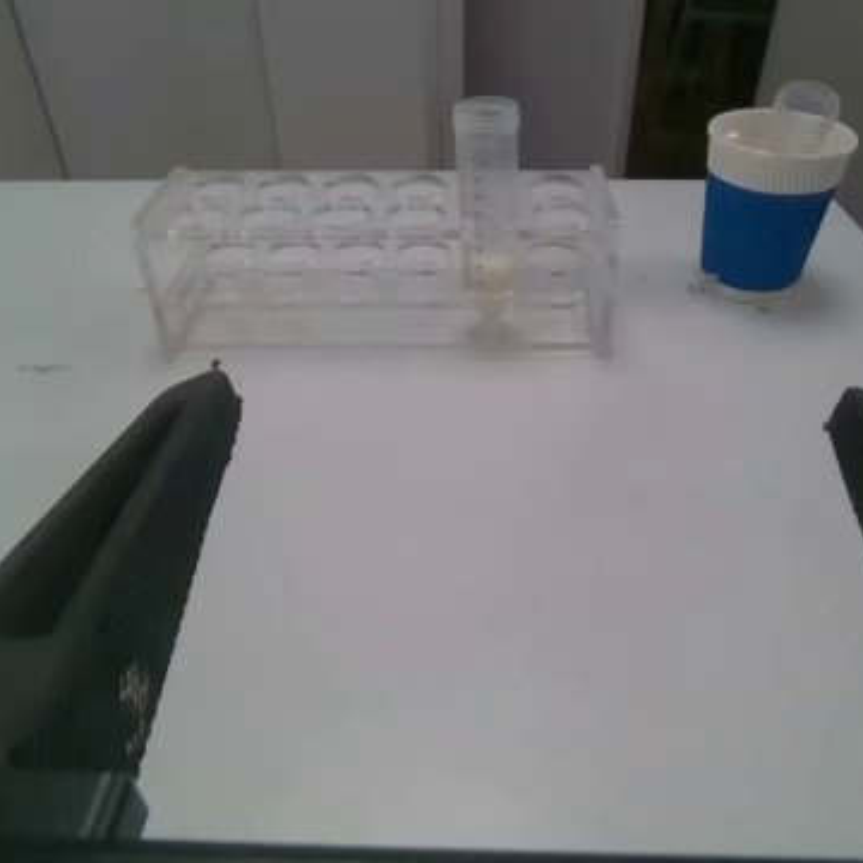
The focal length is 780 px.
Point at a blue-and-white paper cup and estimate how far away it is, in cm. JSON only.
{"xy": [770, 183], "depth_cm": 40.7}
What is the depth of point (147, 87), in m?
1.30
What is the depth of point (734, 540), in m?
0.31
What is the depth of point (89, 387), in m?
0.40
